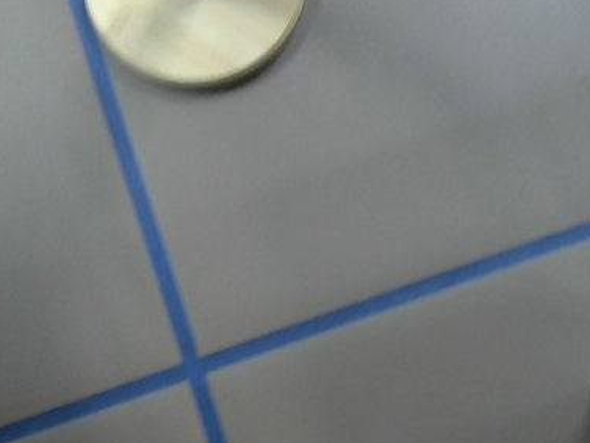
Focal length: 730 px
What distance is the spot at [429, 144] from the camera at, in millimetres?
413
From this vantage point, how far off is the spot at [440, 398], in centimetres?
39.0
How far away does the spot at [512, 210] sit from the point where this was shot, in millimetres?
405
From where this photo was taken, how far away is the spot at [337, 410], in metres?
0.392
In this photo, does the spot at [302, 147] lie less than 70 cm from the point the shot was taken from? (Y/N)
Y
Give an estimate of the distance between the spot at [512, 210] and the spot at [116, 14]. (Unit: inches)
9.8
